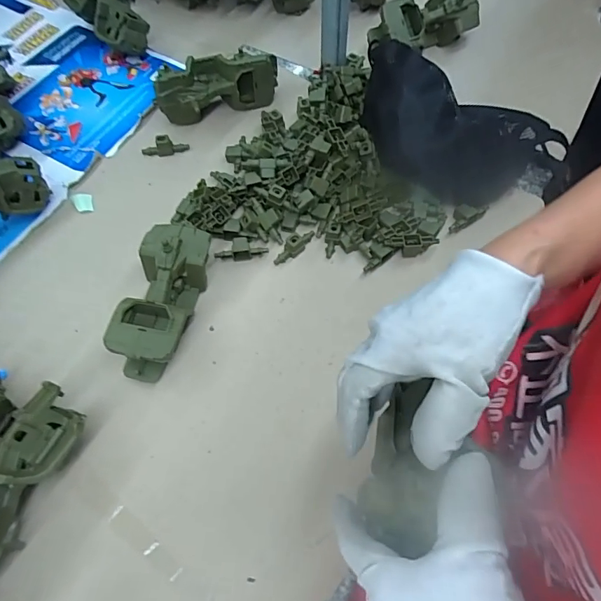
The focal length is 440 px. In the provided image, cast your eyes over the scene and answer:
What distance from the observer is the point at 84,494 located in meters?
0.444

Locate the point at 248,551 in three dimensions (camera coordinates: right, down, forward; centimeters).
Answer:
(-5.1, 24.5, 43.1)

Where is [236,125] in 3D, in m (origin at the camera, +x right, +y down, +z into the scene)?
(-0.100, -0.273, 0.686)

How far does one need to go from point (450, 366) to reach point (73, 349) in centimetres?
44.8

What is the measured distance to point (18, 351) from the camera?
51.2 cm

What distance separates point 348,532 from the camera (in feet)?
0.834

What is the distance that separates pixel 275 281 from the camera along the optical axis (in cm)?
56.0

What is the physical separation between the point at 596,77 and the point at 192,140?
72.9 centimetres

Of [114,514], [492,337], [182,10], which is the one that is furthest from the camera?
[182,10]

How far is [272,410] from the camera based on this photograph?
0.496m

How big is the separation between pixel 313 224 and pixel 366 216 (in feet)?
0.236

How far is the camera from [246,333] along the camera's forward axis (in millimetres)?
532

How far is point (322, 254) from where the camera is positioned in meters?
0.577

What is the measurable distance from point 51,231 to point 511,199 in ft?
2.079

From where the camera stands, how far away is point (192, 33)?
77.4cm

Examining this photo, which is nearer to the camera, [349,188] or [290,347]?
[290,347]

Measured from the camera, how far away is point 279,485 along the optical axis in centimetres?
46.2

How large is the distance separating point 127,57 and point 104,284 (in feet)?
1.411

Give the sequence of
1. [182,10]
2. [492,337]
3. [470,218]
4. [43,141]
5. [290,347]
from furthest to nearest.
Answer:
[182,10] > [43,141] > [470,218] > [290,347] > [492,337]

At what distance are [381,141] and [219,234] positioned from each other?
26.2 centimetres

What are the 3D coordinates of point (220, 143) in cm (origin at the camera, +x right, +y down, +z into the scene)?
(-12.1, -23.7, 66.3)

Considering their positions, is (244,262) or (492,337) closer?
(492,337)

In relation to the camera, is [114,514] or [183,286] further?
[183,286]
